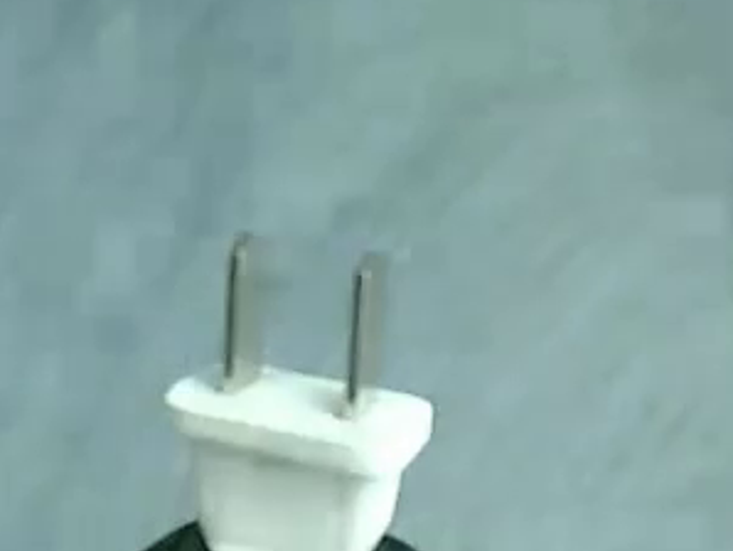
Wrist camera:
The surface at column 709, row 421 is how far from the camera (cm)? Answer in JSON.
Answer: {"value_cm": 24.0}
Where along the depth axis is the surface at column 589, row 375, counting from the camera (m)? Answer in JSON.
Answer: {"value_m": 0.234}
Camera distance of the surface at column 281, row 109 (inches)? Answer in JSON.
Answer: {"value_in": 8.5}
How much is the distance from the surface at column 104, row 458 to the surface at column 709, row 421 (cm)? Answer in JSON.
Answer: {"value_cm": 12.9}
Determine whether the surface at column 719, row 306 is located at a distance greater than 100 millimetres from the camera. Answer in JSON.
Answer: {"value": true}
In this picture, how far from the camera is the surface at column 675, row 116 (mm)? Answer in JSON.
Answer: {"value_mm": 230}
